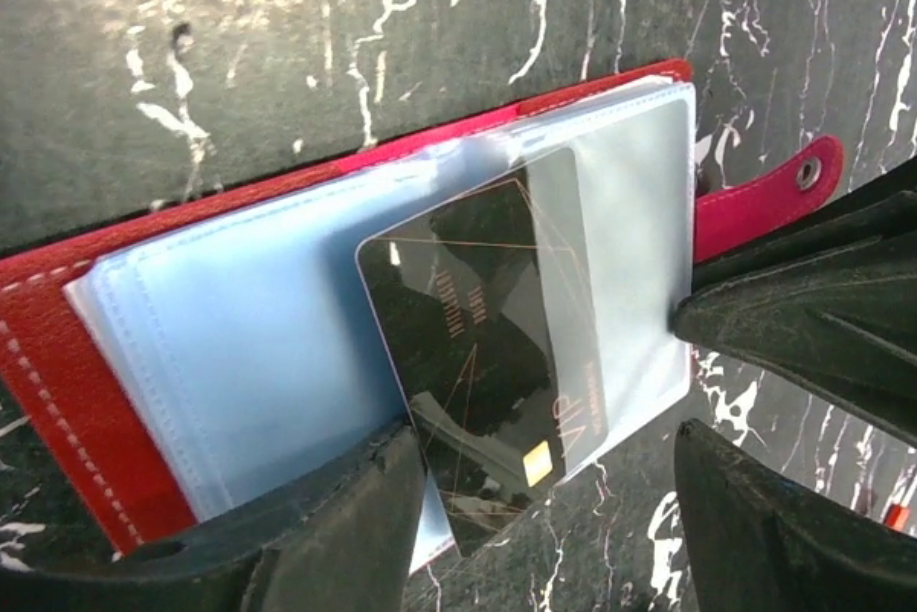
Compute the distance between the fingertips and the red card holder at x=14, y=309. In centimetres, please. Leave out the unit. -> 9.7
